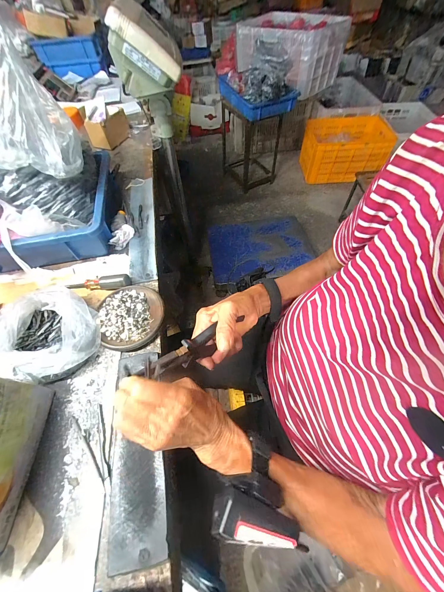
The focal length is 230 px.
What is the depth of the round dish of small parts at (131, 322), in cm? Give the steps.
Edge pixels: (131, 285), (131, 351)
Real span ≈ 10.8 cm
Span in pixels = 351 - 285 = 66 px
Depth = focal length · real span / span in pixels = 230 · 10.8 / 66 = 37.6 cm
